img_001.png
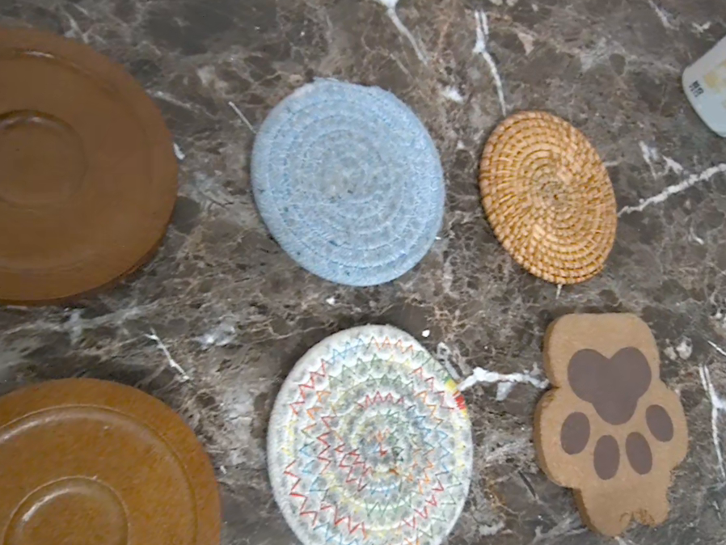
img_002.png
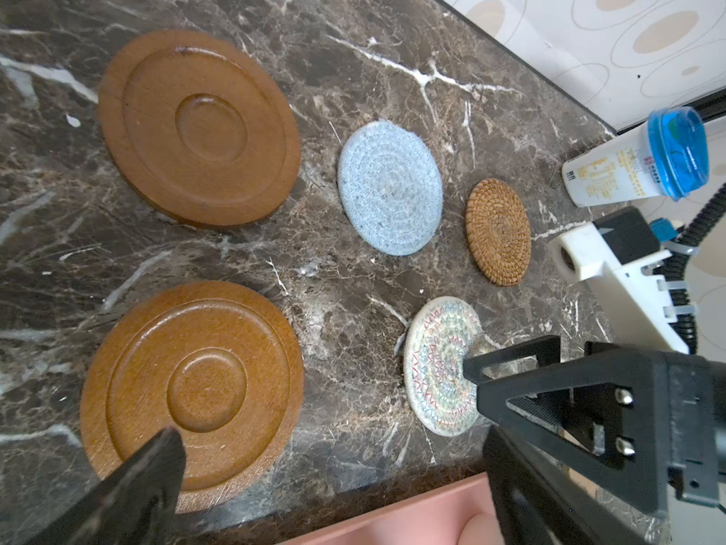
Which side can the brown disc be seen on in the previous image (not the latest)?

left

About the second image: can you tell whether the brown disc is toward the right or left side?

left

